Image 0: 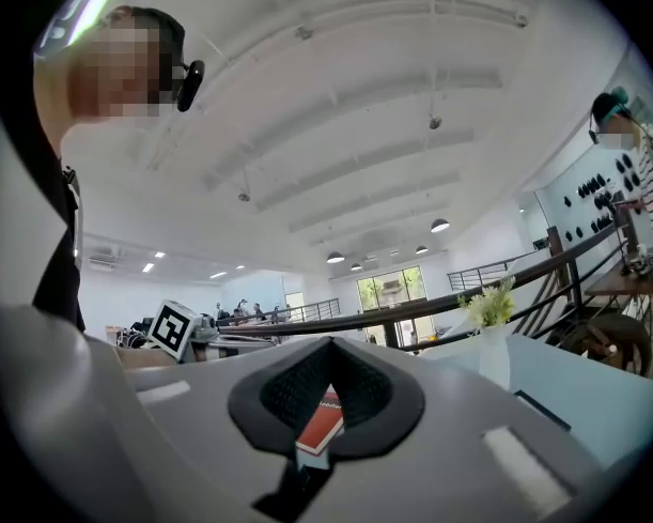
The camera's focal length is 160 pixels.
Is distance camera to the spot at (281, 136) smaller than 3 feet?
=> no
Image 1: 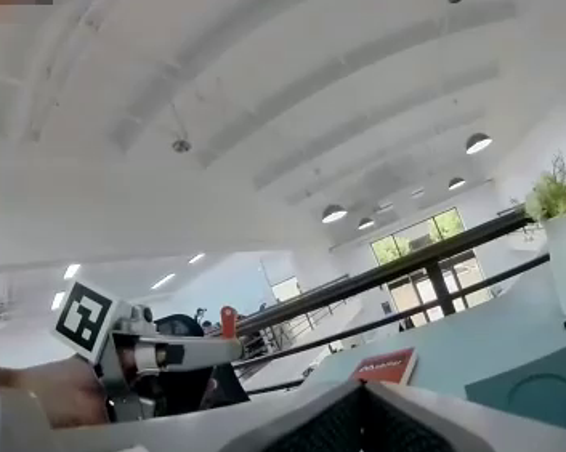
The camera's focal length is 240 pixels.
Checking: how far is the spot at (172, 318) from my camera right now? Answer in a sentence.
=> The spot at (172, 318) sits about 3.3 feet away.
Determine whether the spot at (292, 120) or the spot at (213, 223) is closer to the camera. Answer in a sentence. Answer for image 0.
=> The spot at (292, 120) is nearer.
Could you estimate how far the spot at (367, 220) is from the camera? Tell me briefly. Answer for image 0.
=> Close to 17.3 feet.
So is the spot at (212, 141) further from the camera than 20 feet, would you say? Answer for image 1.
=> no
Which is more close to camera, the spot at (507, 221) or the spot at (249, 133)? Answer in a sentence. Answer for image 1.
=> The spot at (507, 221) is nearer the lens.
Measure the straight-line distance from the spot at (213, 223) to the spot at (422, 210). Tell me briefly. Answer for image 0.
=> Around 20.4 feet, point to point.
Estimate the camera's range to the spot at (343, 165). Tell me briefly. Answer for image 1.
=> About 17.7 feet.
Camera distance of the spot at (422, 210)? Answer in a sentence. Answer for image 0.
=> I'd estimate 15.7 feet.
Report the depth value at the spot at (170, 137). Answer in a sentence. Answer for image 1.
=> The spot at (170, 137) sits about 11.3 feet away.
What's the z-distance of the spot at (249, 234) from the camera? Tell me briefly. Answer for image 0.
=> Roughly 14.1 feet from the viewpoint.
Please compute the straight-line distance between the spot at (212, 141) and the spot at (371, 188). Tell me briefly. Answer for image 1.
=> Estimated: 13.4 feet.
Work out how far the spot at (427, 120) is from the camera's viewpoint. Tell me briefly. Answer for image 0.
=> Close to 7.0 feet.
